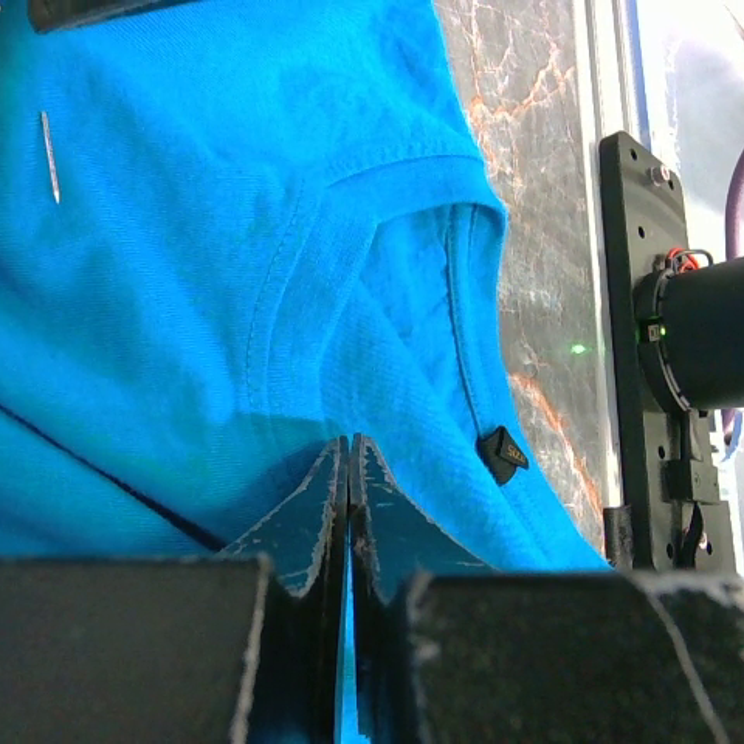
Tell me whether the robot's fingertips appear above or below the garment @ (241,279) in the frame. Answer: Below.
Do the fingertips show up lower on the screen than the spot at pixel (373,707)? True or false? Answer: False.
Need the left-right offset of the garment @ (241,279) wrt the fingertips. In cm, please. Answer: 2.5 cm to the left.
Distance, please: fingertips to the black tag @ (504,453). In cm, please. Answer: Around 5.7 cm.
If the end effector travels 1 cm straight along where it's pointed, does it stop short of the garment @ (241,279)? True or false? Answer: True.
